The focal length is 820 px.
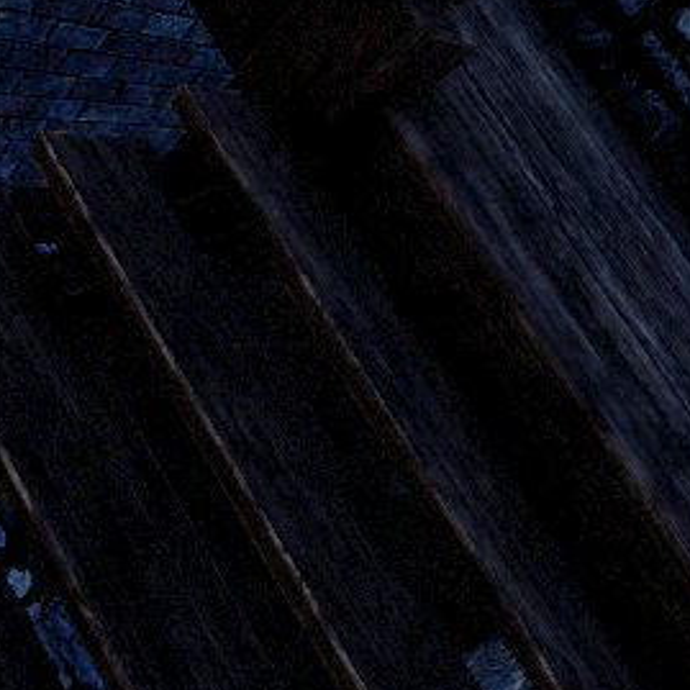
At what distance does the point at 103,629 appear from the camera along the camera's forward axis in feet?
4.83

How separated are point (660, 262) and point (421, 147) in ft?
5.85

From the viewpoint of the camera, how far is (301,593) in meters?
1.61

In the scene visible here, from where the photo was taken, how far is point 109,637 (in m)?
1.47

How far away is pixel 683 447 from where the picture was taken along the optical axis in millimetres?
2494

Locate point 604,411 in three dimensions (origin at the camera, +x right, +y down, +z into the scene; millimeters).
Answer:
(618, 167, 2056)

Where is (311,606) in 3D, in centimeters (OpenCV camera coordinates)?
(-7, 52, 161)

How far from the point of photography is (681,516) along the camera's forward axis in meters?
2.04

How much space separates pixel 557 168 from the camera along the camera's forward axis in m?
3.21

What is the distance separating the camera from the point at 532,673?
1740mm

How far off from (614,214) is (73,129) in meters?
3.44

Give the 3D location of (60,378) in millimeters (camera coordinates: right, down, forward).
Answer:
(-618, 74, 1715)

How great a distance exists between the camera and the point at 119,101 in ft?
17.2

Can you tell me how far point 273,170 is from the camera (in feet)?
6.67

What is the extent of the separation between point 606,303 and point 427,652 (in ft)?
4.60

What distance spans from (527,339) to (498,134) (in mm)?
1099
